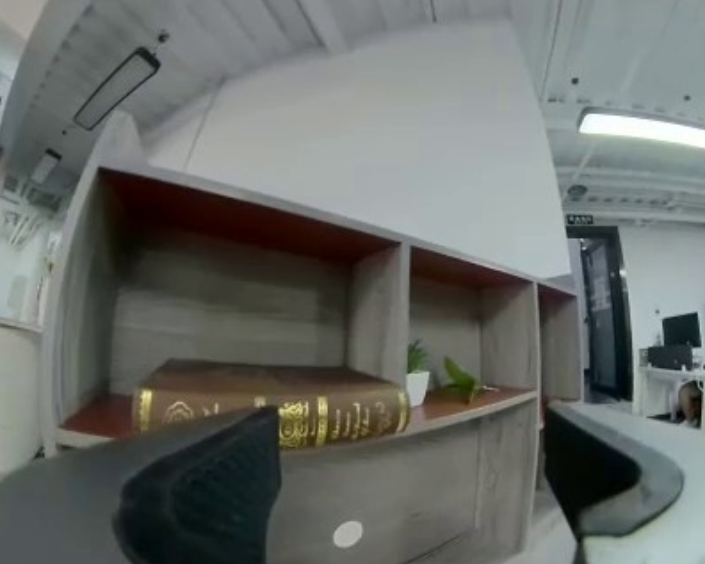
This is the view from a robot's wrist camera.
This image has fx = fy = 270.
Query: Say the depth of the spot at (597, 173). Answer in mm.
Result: It's roughly 1802 millimetres from the lens.
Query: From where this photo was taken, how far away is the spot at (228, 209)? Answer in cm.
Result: The camera is 25.0 centimetres from the spot at (228, 209).
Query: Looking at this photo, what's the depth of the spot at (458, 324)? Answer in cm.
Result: Roughly 50.0 centimetres from the viewpoint.
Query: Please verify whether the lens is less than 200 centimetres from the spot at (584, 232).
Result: No.
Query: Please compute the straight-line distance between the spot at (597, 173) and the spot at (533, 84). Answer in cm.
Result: Roughly 124.3 centimetres in a straight line.
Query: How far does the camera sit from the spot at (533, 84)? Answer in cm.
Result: I'd estimate 134.0 centimetres.
